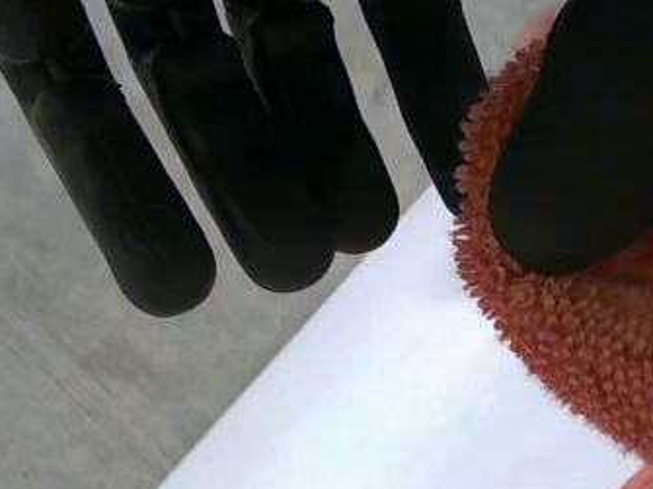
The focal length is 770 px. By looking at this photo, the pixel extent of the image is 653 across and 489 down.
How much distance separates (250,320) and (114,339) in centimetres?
12.4

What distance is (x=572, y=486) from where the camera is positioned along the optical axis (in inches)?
10.69

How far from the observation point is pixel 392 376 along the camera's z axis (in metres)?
0.469

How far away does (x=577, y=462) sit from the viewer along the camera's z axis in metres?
0.279

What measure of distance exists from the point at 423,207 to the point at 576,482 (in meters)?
0.510

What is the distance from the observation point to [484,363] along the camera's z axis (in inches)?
15.58

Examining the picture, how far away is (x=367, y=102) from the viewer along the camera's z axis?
80.8 cm

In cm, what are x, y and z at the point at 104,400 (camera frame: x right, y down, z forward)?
(-18.5, 13.1, 64.3)

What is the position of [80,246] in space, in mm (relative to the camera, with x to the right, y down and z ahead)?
(-206, 2, 656)

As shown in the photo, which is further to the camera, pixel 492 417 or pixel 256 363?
pixel 256 363

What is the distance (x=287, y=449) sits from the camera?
0.497 metres

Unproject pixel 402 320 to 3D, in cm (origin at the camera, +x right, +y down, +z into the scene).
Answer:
(5.4, 5.4, 53.7)

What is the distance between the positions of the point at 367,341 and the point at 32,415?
280mm

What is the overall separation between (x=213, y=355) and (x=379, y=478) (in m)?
0.338

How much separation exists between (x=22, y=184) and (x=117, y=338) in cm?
14.8

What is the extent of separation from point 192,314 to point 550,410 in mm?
427

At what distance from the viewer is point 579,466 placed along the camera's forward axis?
0.277 m

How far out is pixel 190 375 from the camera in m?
0.678

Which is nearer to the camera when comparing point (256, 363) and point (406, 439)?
point (406, 439)

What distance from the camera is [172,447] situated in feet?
2.171

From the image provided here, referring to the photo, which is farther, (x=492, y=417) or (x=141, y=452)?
(x=141, y=452)
